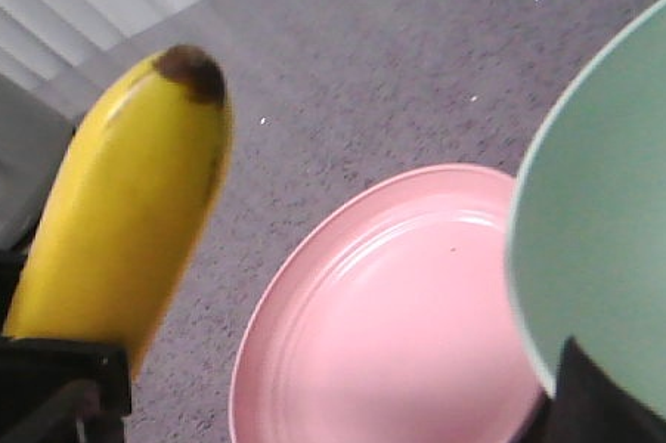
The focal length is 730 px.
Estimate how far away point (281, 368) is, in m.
0.41
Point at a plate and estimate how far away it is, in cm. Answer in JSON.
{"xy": [384, 384], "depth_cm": 36.3}
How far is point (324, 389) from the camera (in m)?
0.39
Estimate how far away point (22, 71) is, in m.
1.36
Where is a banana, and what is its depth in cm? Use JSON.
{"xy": [141, 174], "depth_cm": 16.3}
